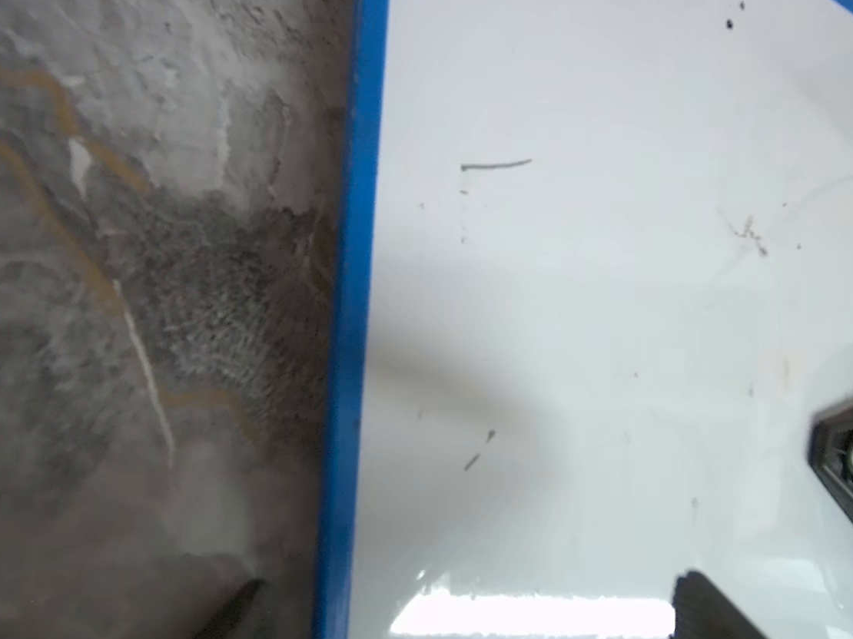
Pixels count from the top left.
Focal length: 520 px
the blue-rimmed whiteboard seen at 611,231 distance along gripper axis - 7 cm
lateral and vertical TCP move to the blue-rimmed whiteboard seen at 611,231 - 4 cm right, 4 cm up
